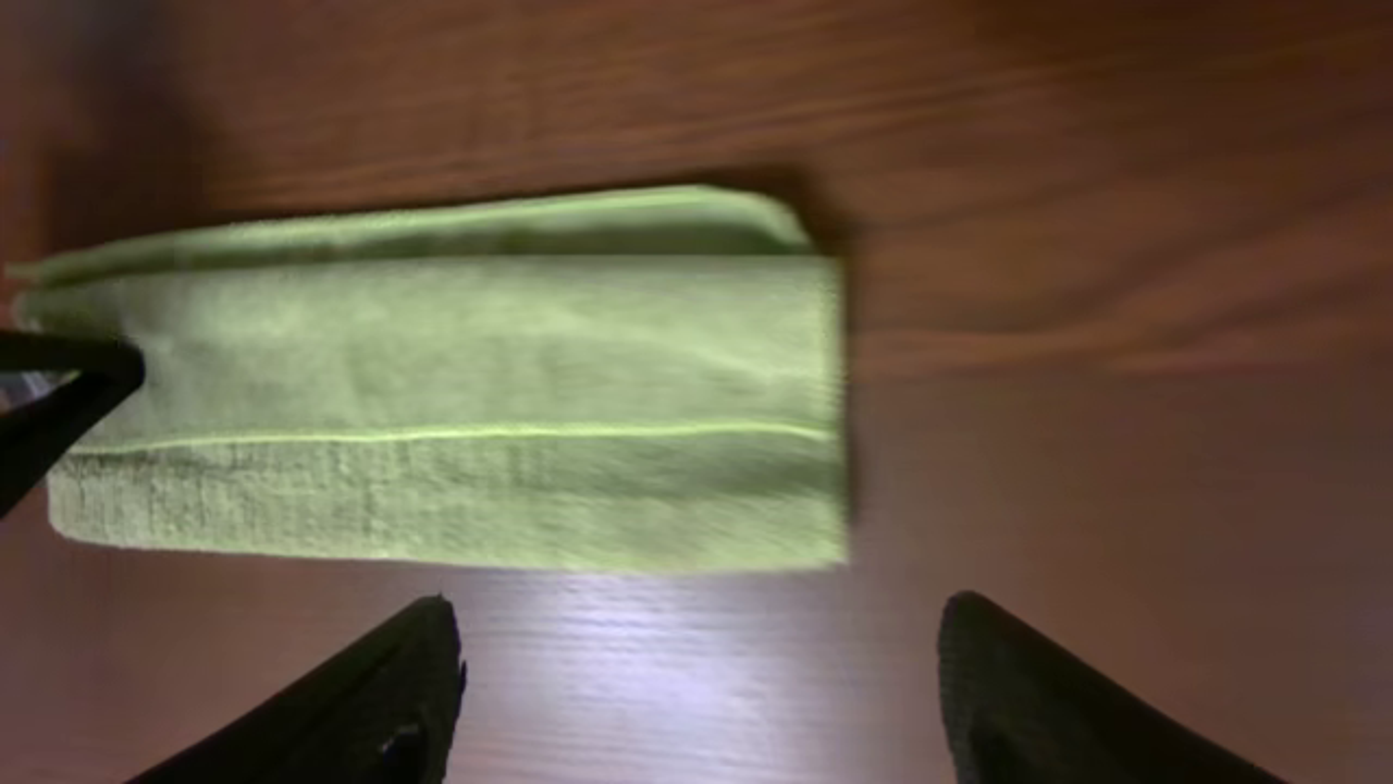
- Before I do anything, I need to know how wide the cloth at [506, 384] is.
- 124 mm, roughly.
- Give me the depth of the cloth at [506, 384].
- Roughly 244 mm from the viewpoint.
